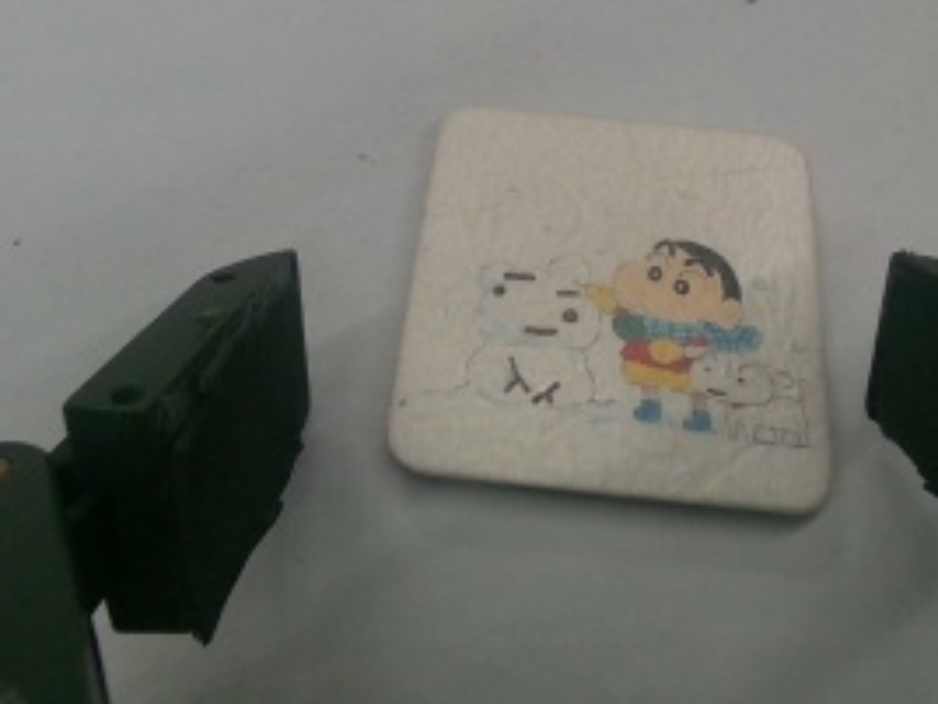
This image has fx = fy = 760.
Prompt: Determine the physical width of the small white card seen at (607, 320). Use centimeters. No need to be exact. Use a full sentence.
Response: The small white card seen at (607, 320) is approximately 6 centimeters in width.

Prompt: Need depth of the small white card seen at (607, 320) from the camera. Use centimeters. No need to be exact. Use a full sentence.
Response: From where the picture was taken, the small white card seen at (607, 320) is about 11 centimeters away.

